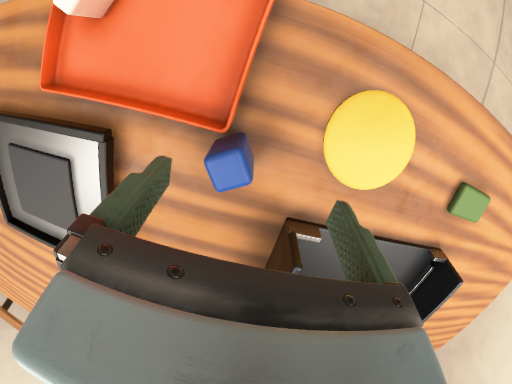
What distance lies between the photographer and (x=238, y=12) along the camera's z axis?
0.537 ft

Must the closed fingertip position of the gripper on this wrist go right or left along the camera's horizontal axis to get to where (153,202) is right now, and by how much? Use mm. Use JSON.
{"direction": "left", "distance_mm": 55}

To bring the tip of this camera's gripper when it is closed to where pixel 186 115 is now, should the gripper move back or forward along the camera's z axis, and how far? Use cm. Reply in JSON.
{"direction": "forward", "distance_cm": 4.7}

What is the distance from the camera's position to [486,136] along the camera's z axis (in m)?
0.208

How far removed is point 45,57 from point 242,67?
21.3 cm

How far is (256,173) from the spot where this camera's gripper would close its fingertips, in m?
0.093

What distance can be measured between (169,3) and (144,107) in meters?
0.101

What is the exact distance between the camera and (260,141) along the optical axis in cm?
22.7

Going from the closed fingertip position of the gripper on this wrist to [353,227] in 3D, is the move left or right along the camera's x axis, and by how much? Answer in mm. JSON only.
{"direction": "right", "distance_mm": 57}

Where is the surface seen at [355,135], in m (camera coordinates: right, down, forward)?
(0.098, -0.056, 0.215)

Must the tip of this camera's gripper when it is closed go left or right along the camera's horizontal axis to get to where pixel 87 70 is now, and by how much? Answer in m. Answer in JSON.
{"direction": "left", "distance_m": 0.174}

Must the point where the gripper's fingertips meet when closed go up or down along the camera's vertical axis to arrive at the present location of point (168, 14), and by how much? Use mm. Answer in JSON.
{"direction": "up", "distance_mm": 159}

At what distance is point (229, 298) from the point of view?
54 millimetres

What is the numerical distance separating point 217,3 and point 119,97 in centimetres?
12.8

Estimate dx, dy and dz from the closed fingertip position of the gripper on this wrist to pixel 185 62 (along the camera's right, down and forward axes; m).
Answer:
(-0.062, -0.116, 0.033)

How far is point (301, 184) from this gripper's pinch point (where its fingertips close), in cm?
10.9

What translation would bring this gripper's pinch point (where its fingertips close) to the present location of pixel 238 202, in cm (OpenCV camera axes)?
(-1.8, 1.1, 10.8)

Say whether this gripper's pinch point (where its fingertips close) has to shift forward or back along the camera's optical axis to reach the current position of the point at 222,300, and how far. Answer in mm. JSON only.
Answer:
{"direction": "back", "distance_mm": 100}

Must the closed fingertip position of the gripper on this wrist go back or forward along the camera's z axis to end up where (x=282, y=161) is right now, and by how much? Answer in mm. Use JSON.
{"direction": "forward", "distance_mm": 84}

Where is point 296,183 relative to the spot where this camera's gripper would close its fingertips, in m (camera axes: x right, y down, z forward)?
(0.044, -0.009, 0.096)
